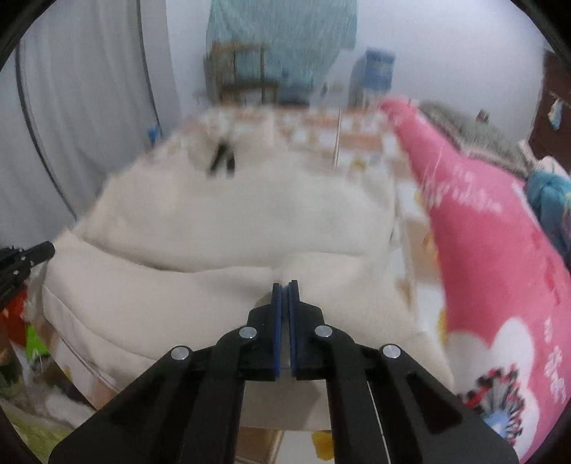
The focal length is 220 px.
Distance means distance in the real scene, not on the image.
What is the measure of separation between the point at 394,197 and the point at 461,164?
10.54 inches

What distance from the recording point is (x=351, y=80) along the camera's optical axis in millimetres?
1567

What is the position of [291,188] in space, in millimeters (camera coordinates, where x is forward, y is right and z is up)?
(284, 13, 63)

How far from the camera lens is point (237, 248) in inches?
8.80

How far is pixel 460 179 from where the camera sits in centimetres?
29.7

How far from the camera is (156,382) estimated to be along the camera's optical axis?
5.0cm

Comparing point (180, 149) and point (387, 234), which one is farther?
point (180, 149)

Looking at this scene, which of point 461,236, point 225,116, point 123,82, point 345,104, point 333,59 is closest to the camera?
point 461,236

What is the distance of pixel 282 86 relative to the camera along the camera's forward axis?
166.9 cm

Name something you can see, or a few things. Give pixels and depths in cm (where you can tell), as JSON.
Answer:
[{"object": "pink quilt", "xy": [499, 268]}, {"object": "large cream garment", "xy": [249, 214], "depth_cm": 25.7}]

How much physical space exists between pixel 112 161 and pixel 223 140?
1.485 m

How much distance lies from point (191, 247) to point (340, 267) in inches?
6.11

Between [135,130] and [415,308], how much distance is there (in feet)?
6.109

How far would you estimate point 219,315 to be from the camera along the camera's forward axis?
0.507 ft

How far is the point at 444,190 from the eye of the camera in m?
0.280

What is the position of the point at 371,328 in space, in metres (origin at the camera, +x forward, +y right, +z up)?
(0.146, 0.067, -0.069)

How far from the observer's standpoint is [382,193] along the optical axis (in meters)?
0.277

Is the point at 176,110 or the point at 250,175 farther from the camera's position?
the point at 176,110
